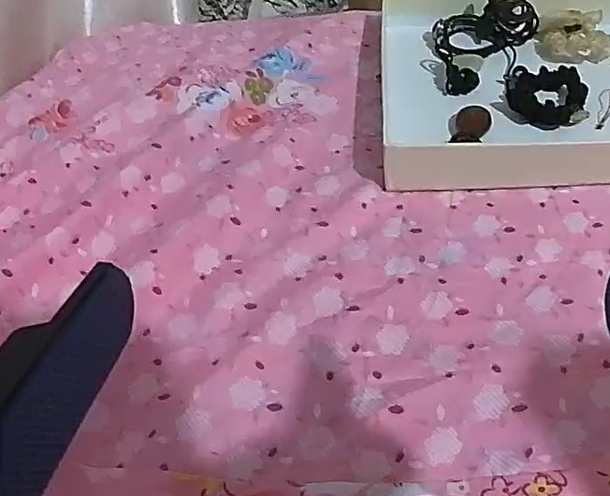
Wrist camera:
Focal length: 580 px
[request] Is the distance from the camera to the bed at (273, 259) smaller than the distance from the camera to pixel (174, 407)? Return a boolean.
[reply] False
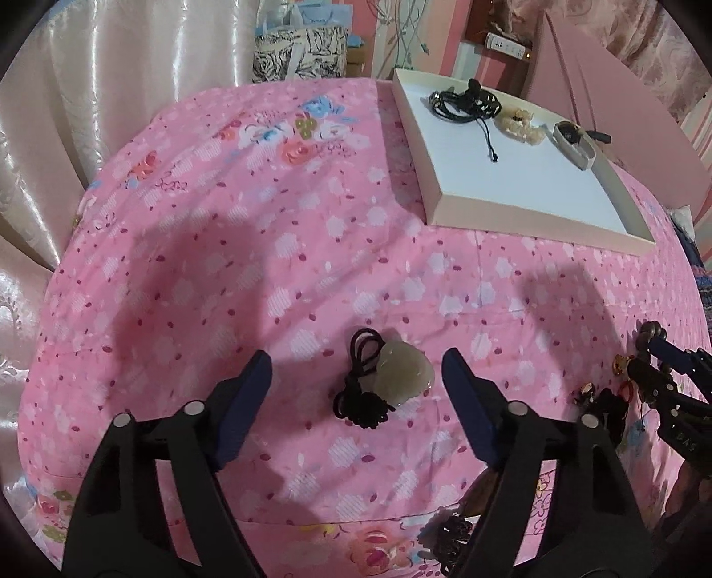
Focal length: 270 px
[request] Is the distance from the camera to the shallow white tray at (525, 214) smaller than the distance from the camera to the pale stone pendant at (403, 371)? Return a boolean.
[reply] False
